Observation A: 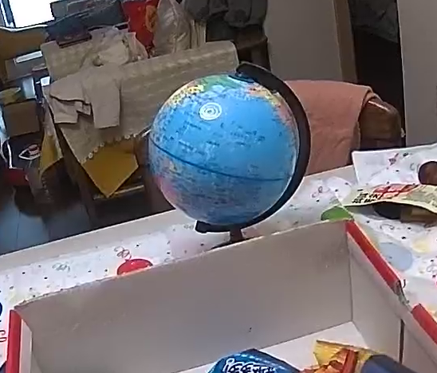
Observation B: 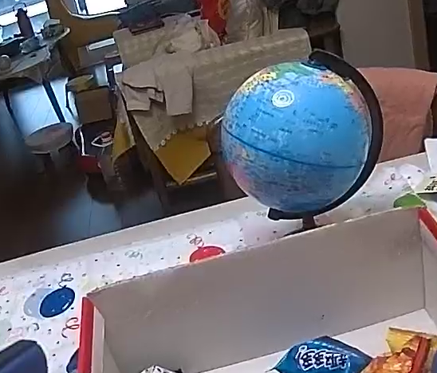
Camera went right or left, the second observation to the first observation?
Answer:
Right.
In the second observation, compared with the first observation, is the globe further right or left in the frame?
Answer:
Right.
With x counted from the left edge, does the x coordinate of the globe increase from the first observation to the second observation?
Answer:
Yes.
